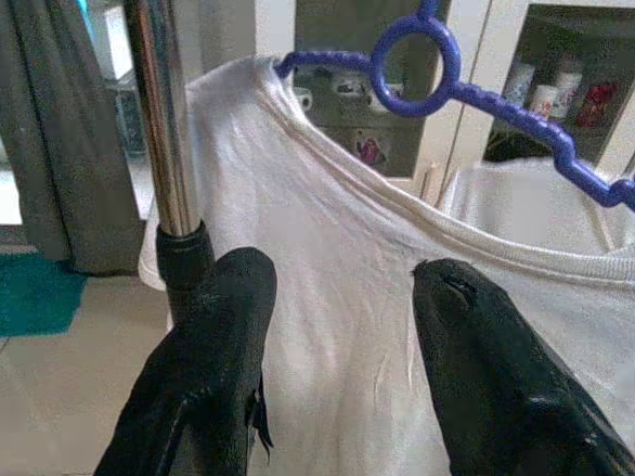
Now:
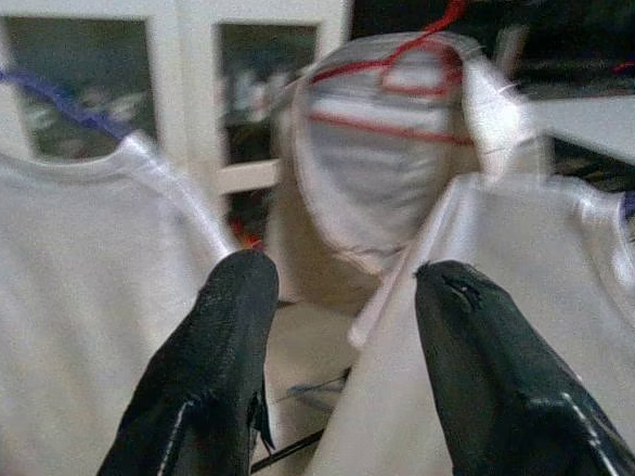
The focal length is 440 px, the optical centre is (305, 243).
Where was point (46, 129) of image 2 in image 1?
hidden
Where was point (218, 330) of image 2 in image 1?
on the gripper
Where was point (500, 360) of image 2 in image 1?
on the gripper
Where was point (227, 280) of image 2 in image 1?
on the gripper
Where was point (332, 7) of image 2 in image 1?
out of view
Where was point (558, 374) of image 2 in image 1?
on the gripper
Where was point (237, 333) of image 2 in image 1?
on the gripper
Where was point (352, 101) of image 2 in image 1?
out of view
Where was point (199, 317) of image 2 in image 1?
on the gripper
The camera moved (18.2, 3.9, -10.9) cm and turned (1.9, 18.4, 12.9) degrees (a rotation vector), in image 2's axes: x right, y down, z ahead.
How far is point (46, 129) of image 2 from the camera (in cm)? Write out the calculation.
In image 1: hidden, so can't triangulate
Depth by eye ≈ 85.3 cm
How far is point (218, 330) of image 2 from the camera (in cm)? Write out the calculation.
In image 1: it moves with the camera, so can't triangulate
Depth by eye ≈ 7.0 cm
